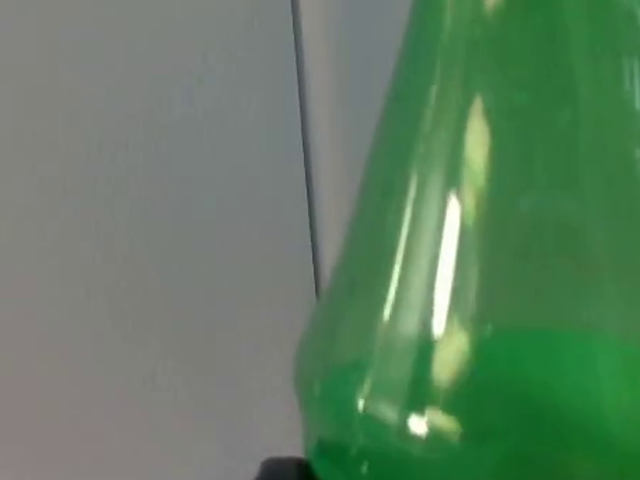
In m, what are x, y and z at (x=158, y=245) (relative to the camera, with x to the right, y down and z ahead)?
(-0.053, 0.002, 0.286)

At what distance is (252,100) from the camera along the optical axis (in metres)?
0.286

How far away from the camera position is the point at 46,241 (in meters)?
0.268

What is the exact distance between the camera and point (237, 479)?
0.328 metres

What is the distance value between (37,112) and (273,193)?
0.082 meters

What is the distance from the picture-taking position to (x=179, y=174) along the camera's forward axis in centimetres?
28.2

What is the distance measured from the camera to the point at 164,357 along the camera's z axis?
29.9 centimetres

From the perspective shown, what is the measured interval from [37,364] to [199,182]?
79 millimetres

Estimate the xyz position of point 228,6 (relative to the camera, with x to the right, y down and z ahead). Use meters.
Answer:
(-0.028, -0.073, 0.273)

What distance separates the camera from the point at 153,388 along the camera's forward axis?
0.300 meters

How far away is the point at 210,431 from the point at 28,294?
87mm

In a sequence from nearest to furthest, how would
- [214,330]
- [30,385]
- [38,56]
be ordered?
[38,56], [30,385], [214,330]

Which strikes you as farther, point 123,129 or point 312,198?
point 312,198

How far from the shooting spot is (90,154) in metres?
0.266

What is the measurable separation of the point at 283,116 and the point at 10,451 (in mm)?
143

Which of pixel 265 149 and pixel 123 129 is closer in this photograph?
pixel 123 129

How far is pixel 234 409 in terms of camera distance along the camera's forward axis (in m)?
0.318

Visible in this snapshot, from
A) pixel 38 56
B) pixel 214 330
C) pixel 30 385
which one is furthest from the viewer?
pixel 214 330

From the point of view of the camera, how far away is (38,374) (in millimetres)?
279

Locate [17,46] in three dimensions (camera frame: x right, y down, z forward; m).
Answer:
(-0.085, -0.054, 0.248)

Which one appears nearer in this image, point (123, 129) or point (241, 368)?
point (123, 129)

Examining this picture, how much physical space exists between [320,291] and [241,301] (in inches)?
1.23

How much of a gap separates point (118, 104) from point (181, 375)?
98 millimetres
